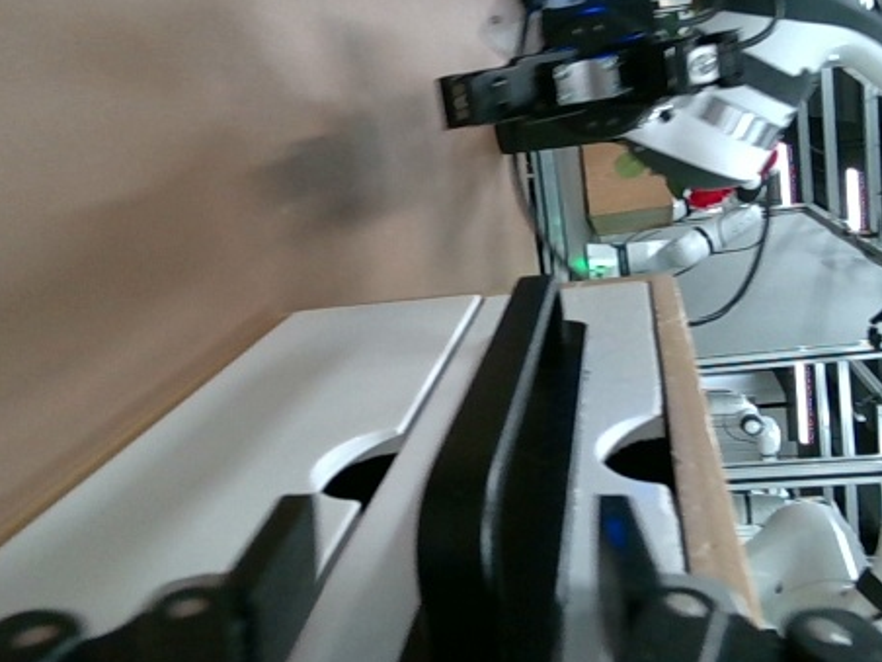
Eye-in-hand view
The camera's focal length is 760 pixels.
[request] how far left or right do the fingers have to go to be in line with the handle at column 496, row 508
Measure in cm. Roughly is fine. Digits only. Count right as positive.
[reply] +1
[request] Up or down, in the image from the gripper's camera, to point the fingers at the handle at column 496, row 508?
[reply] up
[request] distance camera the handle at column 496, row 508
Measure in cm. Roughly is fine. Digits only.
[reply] 14
